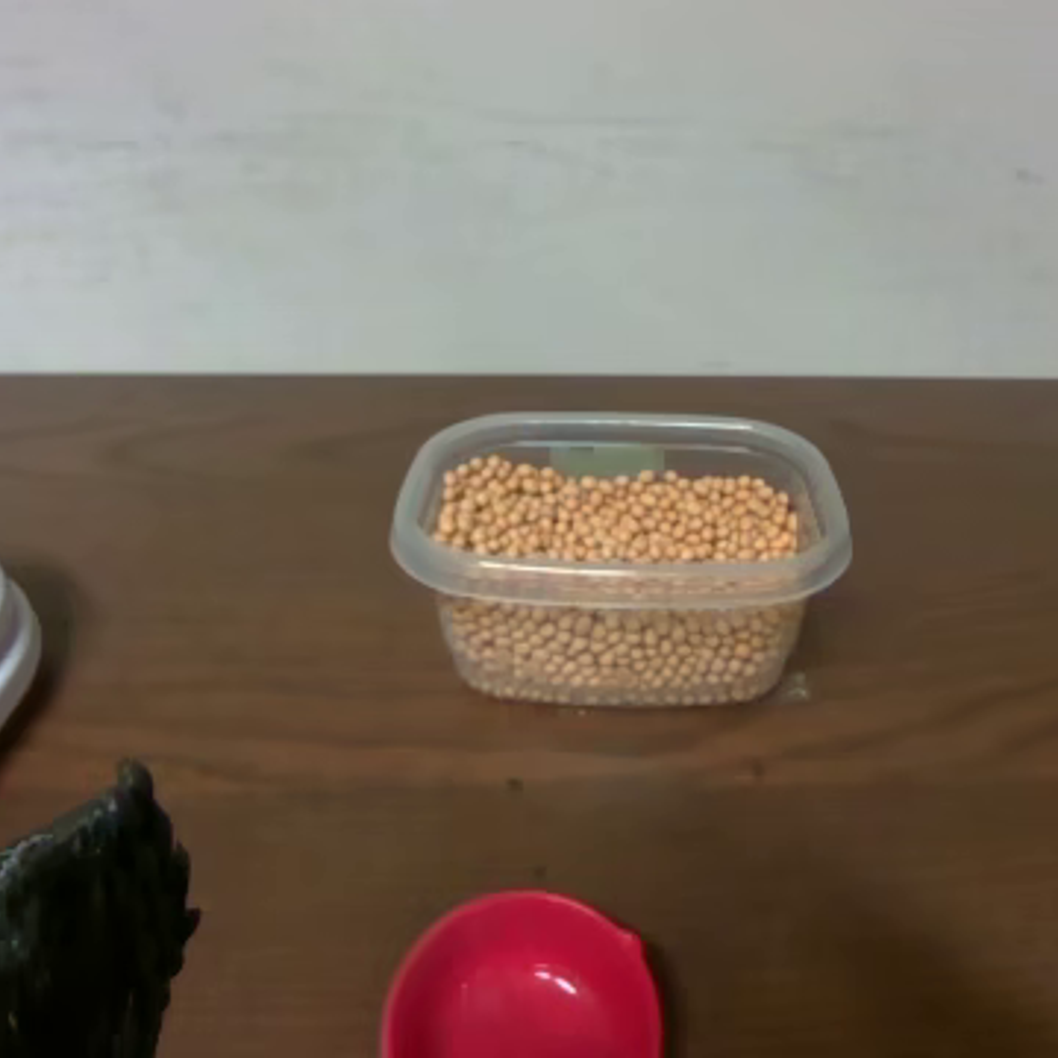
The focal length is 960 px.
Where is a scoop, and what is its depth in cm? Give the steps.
Pixel: (518, 983)
Edges: (398, 974), (648, 974)
Apparent size = 648 − 398 = 250 px
Physical size ≈ 5.9 cm
Distance = focal length × physical size / apparent size = 960 × 5.9 / 250 = 22.7 cm
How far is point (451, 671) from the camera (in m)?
0.36
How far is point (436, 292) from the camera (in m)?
0.57
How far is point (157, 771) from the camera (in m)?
0.32
